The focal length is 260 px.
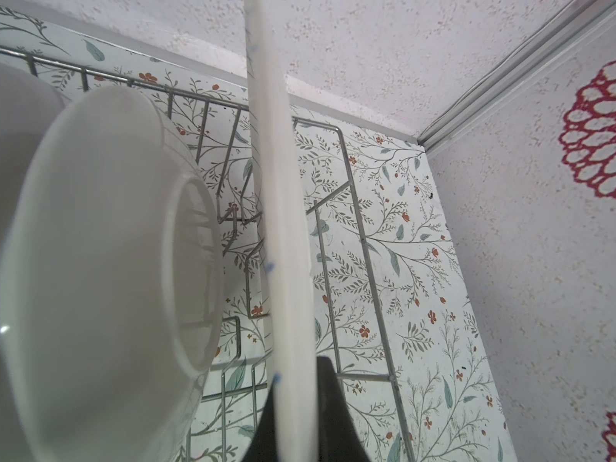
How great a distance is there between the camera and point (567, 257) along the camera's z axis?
377mm

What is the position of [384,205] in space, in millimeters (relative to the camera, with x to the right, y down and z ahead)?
(125, -40, 423)

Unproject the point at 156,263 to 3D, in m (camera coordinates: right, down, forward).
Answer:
(-0.062, 0.012, 0.106)

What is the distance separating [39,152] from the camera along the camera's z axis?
0.077 meters

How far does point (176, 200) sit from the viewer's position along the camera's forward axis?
124 millimetres

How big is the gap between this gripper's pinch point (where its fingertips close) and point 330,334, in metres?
0.218

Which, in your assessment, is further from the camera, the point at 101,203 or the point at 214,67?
the point at 214,67

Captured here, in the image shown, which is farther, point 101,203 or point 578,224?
point 578,224

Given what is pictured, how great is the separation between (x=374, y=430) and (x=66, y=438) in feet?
0.969

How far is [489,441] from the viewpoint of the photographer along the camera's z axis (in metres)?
0.353

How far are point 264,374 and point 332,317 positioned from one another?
96 millimetres

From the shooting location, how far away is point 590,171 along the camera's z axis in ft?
1.185

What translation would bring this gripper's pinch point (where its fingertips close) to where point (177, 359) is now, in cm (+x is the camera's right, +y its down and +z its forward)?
(-5.6, 0.4, 1.9)

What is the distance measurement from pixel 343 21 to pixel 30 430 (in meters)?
0.456

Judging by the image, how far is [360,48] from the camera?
39.6 centimetres

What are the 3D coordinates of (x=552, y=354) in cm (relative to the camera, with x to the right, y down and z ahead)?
(36.0, 17.0, 38.5)

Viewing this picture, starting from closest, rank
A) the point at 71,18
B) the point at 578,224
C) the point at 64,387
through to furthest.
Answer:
1. the point at 64,387
2. the point at 71,18
3. the point at 578,224

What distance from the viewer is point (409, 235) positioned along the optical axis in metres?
0.425

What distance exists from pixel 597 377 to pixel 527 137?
33.9 cm

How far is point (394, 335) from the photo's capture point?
0.343m

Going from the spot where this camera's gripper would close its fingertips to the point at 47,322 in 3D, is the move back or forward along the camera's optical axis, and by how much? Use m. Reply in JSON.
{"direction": "back", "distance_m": 0.024}

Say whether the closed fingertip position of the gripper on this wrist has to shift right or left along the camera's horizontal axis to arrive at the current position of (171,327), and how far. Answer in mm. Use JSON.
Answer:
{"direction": "left", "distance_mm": 56}

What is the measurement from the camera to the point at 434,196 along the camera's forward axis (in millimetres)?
495

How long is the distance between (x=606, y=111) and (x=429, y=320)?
14.16 inches

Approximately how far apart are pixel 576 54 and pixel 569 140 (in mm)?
122

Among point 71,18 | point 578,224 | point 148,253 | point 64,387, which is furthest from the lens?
point 578,224

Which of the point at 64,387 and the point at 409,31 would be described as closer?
the point at 64,387
